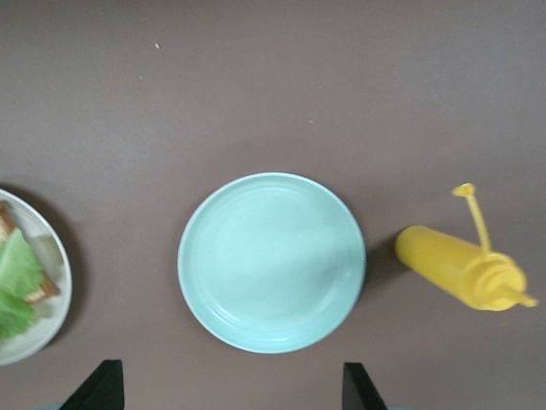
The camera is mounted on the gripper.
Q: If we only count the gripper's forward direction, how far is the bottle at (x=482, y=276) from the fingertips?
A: 12.1 centimetres
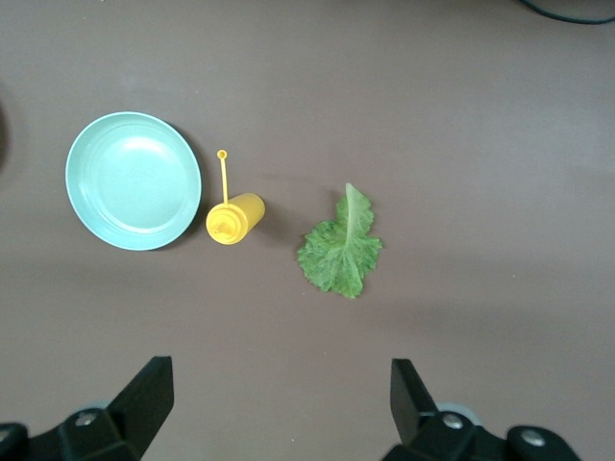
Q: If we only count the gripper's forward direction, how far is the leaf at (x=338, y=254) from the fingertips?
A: 38.4 centimetres
